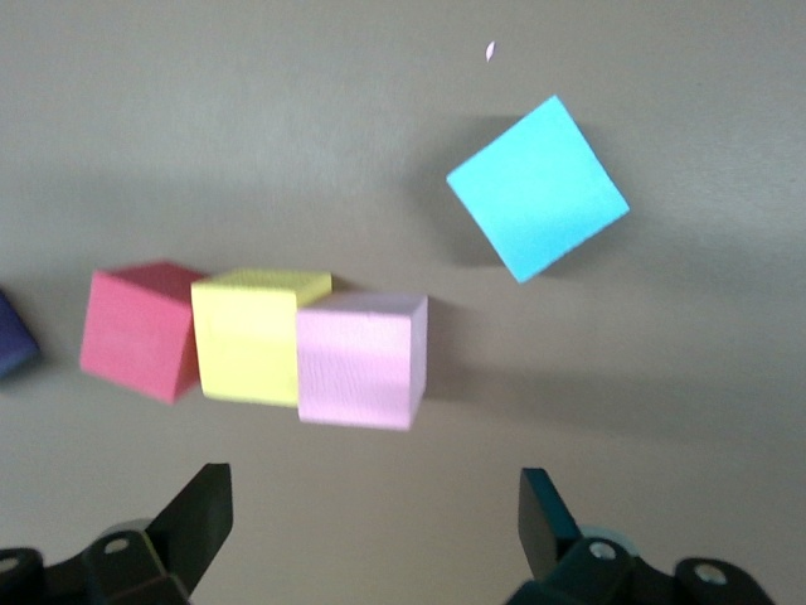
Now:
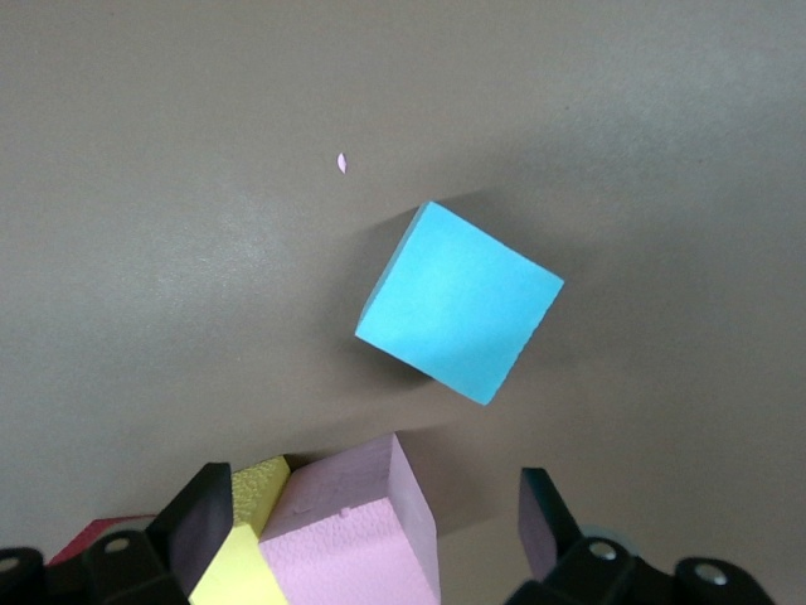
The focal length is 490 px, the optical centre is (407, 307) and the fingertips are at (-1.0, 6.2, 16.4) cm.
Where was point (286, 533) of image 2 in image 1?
[320, 314]
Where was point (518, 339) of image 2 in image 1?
[570, 239]
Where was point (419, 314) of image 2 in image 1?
[503, 185]
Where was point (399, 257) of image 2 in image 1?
[509, 131]
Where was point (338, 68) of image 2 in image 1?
out of view
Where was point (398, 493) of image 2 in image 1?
[415, 329]
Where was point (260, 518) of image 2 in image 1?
[302, 299]
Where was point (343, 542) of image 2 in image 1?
[360, 339]
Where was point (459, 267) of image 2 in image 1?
[552, 158]
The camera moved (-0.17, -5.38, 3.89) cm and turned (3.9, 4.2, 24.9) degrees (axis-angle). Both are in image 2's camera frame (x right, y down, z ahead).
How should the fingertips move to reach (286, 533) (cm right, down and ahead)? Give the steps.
Match in image 1: (320, 314)
Lens distortion: small
Corrected for the turn = (320, 314) rotated by (-3.9, -4.2, -24.9) degrees = (301, 391)
Shift in y = 391 − 533 = -142 px
Pixels from centre = 391 − 307 = 84 px
Depth = (focal length × move down − pixels from centre × move ahead) ÷ shift = (490 × (-5.38) − 84 × 3.89) ÷ (-142) = (-2636.2 − 326.76) ÷ (-142) = -2962.96 ÷ (-142) = 20.9 cm
Right of the camera = (x − centre x) × depth ÷ focal length = (286 − 407) × 20.9 ÷ 490 = -5.2 cm
Down from the camera = (y − centre y) × depth ÷ focal length = (533 − 307) × 20.9 ÷ 490 = 9.6 cm
Offset = (right, down, depth) − fingertips = (-5.2, 9.6, 20.9) − (-1.0, 6.2, 16.4) = (-4.2, 3.4, 4.5) cm
Would the fingertips close on that exact spot? no
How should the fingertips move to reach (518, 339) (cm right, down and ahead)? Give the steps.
Match in image 1: (570, 239)
Lens distortion: small
Corrected for the turn = (570, 239) rotated by (-3.9, -4.2, -24.9) degrees = (495, 220)
Shift in y = 220 − 339 = -119 px
Pixels from centre = 220 − 307 = -87 px
Depth = (focal length × move down − pixels from centre × move ahead) ÷ shift = (490 × (-5.38) − (-87) × 3.89) ÷ (-119) = (-2636.2 − (-338.43)) ÷ (-119) = -2297.77 ÷ (-119) = 19.3 cm
Right of the camera = (x − centre x) × depth ÷ focal length = (518 − 407) × 19.3 ÷ 490 = 4.4 cm
Down from the camera = (y − centre y) × depth ÷ focal length = (339 − 307) × 19.3 ÷ 490 = 1.3 cm
Offset = (right, down, depth) − fingertips = (4.4, 1.3, 19.3) − (-1.0, 6.2, 16.4) = (5.4, -4.9, 2.9) cm
Would the fingertips close on that exact spot? no
